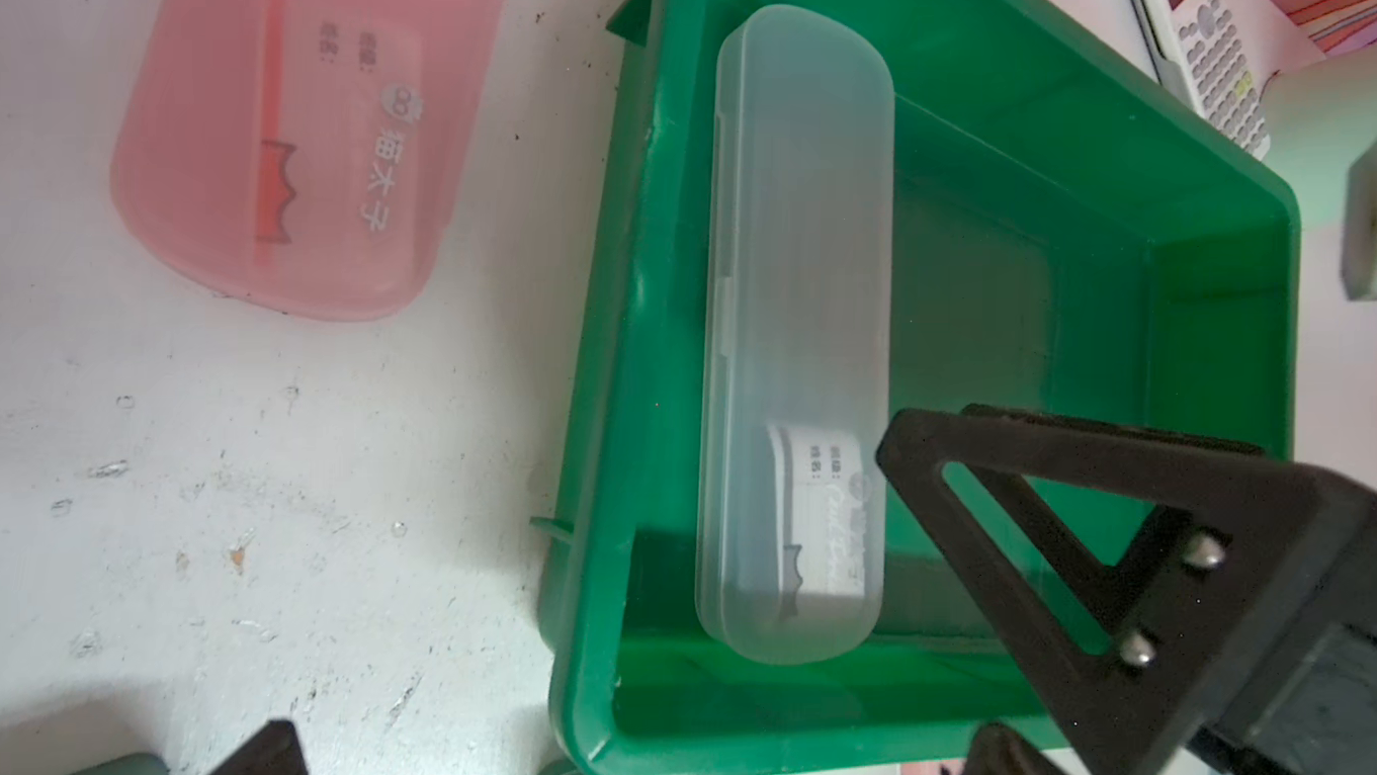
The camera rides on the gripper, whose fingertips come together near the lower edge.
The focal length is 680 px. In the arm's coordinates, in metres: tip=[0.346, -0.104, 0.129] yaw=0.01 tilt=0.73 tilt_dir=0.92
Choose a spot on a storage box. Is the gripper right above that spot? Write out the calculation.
Storage box: pixel (1179, 222)
Spot straight below the gripper: (438, 595)
Gap right in the picture ≈ 0.376 m
Gap up in the picture ≈ 0.147 m
Picture right, in the arm's axes = (cos(yaw), sin(yaw)) = (cos(0.01), sin(0.01)) = (1.000, 0.010)
Picture up, in the arm's axes = (-sin(yaw), cos(yaw)) = (-0.010, 1.000)
Move = gap right * picture right + gap up * picture up = 0.376 * (1.000, 0.010) + 0.147 * (-0.010, 1.000) = (0.375, 0.151) m
Target = tip + move = (0.346, -0.104) + (0.375, 0.151) = (0.721, 0.047) m
Distance to move = sqrt(0.375^2 + 0.151^2) = 0.404 m
Lined up (within 0.02 m)? 0.404 >= 0.02, so no
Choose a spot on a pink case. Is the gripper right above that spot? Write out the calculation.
Pink case: pixel (305, 52)
Spot straight below the gripper: (438, 595)
Gap right in the picture ≈ -0.040 m
Gap up in the picture ≈ 0.133 m
Picture right, in the arm's axes = (cos(yaw), sin(yaw)) = (cos(0.01), sin(0.01)) = (1.000, 0.010)
Picture up, in the arm's axes = (-sin(yaw), cos(yaw)) = (-0.010, 1.000)
Move = gap right * picture right + gap up * picture up = -0.040 * (1.000, 0.010) + 0.133 * (-0.010, 1.000) = (-0.041, 0.133) m
Target = tip + move = (0.346, -0.104) + (-0.041, 0.133) = (0.305, 0.029) m
Distance to move = sqrt((-0.041)^2 + 0.133^2) = 0.139 m
Lined up (within 0.02 m)? 0.139 >= 0.02, so no
